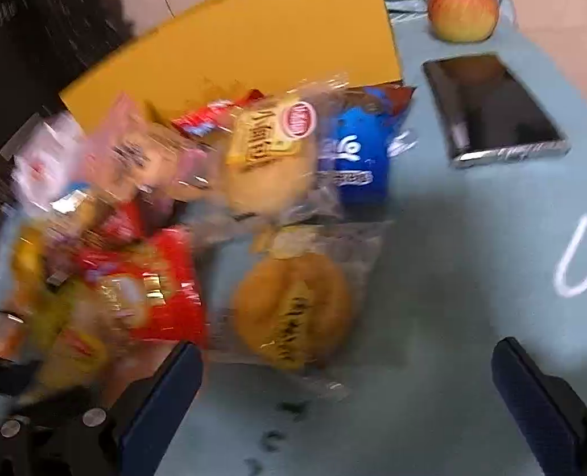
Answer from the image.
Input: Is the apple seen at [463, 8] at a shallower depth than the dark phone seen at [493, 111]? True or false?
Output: false
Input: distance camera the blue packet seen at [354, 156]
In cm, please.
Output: ~18.4 cm
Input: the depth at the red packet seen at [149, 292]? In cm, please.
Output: ~17.1 cm
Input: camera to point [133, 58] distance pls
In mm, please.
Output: ~252 mm
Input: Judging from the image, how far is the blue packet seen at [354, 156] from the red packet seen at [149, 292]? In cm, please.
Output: ~13.0 cm
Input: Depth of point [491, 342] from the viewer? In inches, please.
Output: ~4.6 in
